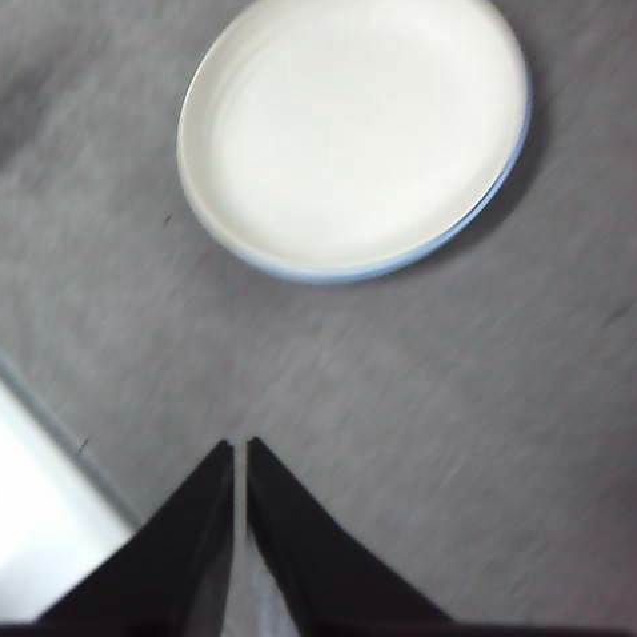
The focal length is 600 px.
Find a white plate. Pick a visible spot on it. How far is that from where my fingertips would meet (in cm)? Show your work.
Where the fingertips would meet: at (241, 459), depth: about 12.3 cm
White plate: at (352, 127), depth: about 38.6 cm
Forward = object depth - fingertip depth = 38.6 - 12.3 = 26.3 cm
Right of the fingertips: about 7.3 cm
Down from the fingertips: about -15.0 cm
Distance = sqrt(forward^2 + right^2 + down^2) = sqrt(26.3^2 + 7.3^2 + (-15.0)^2) = 31.1 cm
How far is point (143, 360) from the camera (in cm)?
39.2
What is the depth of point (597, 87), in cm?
34.3
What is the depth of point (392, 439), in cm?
32.3
